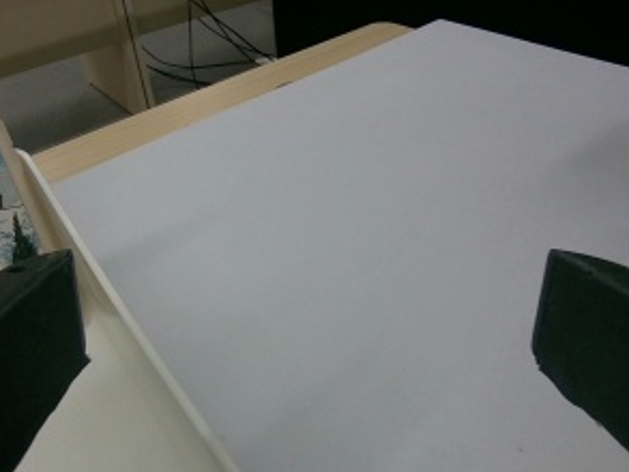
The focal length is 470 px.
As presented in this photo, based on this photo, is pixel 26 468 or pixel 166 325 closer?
pixel 26 468

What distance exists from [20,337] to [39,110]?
2178mm

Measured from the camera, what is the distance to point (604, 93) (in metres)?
0.484

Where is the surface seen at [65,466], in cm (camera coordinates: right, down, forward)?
(-11.4, 10.6, 20.2)

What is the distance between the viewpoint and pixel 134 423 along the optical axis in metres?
0.219

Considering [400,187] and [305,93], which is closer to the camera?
[400,187]

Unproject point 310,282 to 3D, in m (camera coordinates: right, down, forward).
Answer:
(-0.004, 0.029, 0.298)

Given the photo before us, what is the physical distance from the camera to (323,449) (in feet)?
0.710

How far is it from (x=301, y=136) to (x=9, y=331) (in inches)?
15.29

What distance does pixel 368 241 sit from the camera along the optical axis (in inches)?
13.03

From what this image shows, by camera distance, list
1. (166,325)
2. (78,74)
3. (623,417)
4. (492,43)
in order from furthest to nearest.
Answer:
(78,74)
(492,43)
(166,325)
(623,417)

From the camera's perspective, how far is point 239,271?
0.995 feet

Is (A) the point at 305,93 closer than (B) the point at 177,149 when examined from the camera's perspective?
No

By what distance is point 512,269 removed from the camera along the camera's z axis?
1.035ft

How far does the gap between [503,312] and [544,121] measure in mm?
240

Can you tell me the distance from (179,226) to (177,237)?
1.1 centimetres

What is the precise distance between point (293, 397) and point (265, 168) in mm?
214

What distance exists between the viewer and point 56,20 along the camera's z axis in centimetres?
137.4

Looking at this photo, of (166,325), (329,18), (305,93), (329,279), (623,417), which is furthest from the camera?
(329,18)

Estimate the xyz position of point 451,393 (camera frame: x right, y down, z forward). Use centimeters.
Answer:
(6.9, 8.0, 24.3)

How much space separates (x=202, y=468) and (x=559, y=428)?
0.553ft

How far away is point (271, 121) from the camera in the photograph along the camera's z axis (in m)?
0.453

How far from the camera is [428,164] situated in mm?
411
